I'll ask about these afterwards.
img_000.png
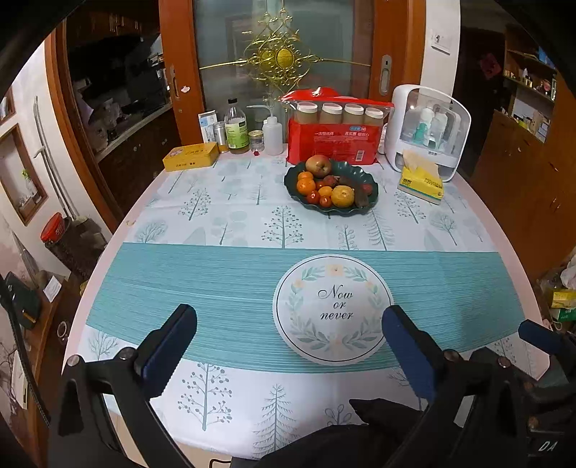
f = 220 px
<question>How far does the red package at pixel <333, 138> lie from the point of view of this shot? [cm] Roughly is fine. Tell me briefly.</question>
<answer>Somewhere near 57 cm.</answer>
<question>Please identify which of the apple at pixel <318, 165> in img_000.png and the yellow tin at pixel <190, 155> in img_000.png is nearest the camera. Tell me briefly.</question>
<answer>The apple is closer to the camera.</answer>
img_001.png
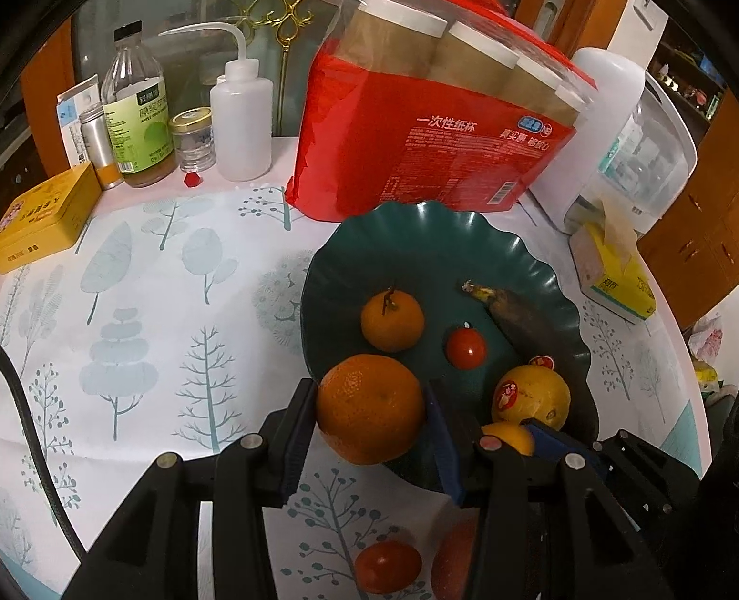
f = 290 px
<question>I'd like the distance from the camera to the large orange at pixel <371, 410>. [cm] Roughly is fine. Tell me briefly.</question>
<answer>The depth is 10 cm.</answer>
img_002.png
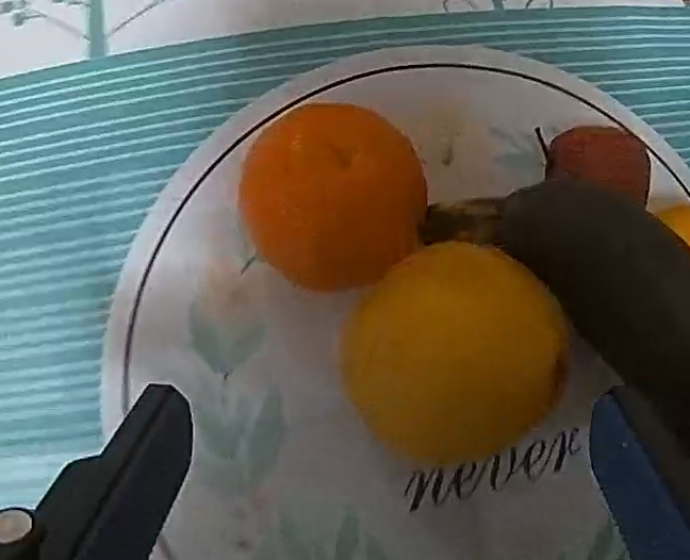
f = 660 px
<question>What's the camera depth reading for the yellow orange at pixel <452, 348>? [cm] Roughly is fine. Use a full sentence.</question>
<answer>The camera is 13 cm from the yellow orange at pixel <452, 348>.</answer>
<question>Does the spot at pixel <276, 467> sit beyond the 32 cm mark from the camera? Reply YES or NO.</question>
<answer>NO</answer>
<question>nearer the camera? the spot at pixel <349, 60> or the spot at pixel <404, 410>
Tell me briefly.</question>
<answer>The spot at pixel <404, 410> is closer to the camera.</answer>
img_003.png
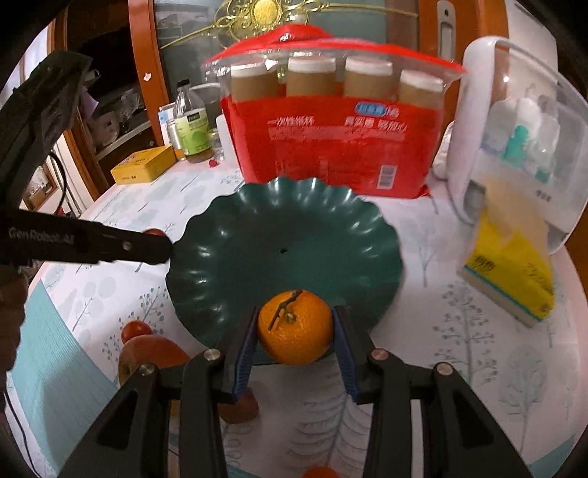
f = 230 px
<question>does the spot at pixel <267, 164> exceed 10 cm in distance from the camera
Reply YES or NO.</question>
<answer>YES</answer>
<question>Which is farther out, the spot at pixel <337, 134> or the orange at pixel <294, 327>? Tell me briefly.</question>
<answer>The spot at pixel <337, 134> is deeper.</answer>
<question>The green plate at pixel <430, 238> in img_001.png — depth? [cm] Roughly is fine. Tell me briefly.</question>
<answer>It's roughly 26 cm from the lens.</answer>
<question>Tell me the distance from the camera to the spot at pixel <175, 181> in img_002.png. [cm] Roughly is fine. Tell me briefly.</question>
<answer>Looks like 18 cm.</answer>
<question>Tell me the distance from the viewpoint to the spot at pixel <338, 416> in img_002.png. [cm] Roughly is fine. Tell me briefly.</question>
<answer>Close to 18 cm.</answer>
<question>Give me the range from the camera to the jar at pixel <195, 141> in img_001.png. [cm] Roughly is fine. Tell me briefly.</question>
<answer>I'd say 24 cm.</answer>
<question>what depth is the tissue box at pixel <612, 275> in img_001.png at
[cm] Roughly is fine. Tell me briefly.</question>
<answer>26 cm.</answer>
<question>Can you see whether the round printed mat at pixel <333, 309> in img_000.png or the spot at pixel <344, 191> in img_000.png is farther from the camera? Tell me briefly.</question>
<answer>Farther: the spot at pixel <344, 191> in img_000.png</answer>
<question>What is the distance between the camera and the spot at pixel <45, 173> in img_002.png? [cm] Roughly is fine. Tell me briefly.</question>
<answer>Approximately 18 cm.</answer>
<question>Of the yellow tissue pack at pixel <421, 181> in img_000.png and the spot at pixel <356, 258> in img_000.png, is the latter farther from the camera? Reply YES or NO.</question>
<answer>NO</answer>
